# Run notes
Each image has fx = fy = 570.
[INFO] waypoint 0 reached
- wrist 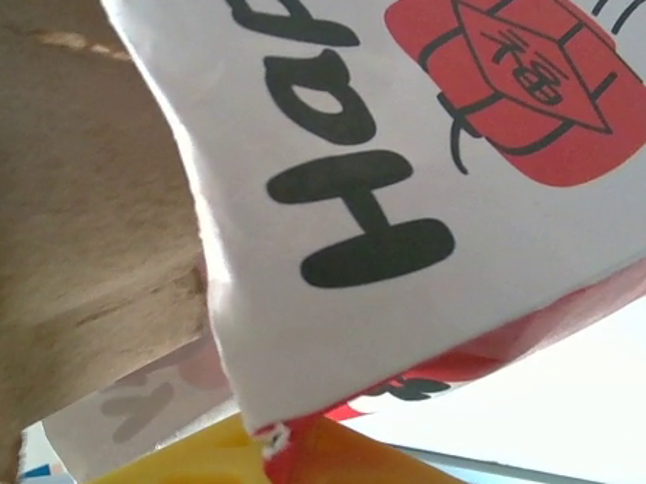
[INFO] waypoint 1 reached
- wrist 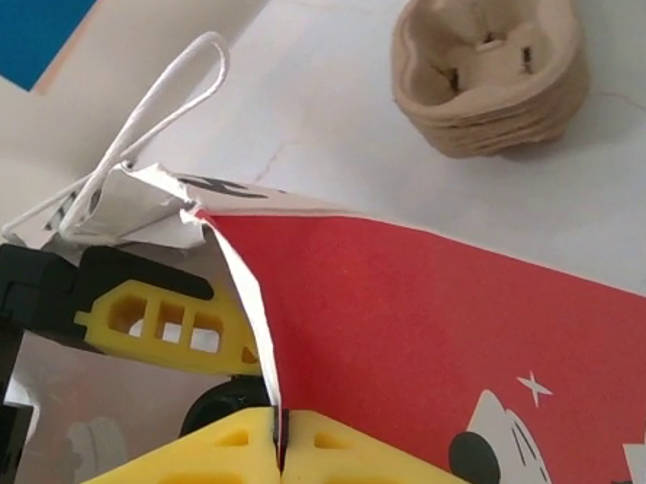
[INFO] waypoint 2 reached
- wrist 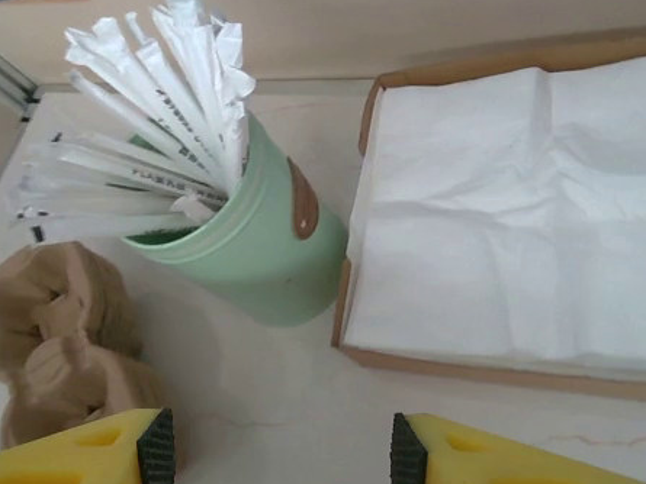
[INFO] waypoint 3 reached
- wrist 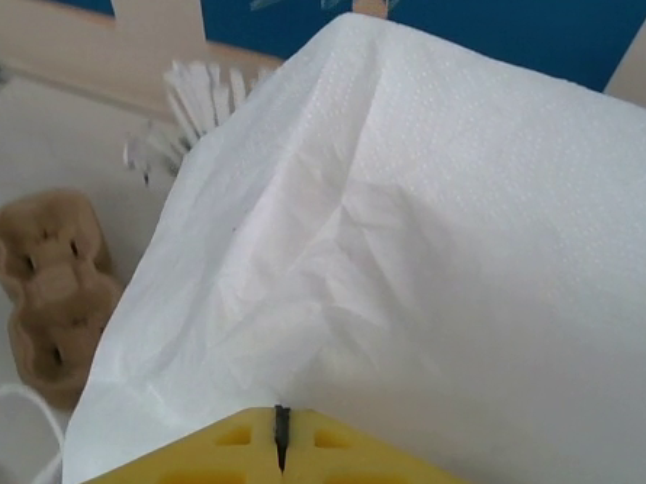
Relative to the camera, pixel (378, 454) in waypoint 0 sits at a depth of 0.076 metres.
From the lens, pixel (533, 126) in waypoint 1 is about 0.341 metres away.
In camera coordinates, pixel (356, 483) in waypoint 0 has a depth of 0.071 metres.
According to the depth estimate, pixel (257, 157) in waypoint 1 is 0.562 metres from the camera.
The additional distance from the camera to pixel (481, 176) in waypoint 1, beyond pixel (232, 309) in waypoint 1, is 0.242 metres.
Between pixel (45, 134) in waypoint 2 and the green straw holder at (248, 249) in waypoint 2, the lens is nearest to the green straw holder at (248, 249) in waypoint 2.
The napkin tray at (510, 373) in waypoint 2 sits 0.326 metres from the camera.
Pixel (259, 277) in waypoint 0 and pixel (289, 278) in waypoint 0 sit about 0.003 metres from each other.
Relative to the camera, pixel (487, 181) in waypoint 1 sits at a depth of 0.407 metres.
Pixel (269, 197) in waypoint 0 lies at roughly 0.062 metres from the camera.
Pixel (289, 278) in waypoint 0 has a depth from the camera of 0.060 metres.
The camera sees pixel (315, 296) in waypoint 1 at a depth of 0.112 metres.
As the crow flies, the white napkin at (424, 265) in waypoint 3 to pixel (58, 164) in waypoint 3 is 0.683 metres.
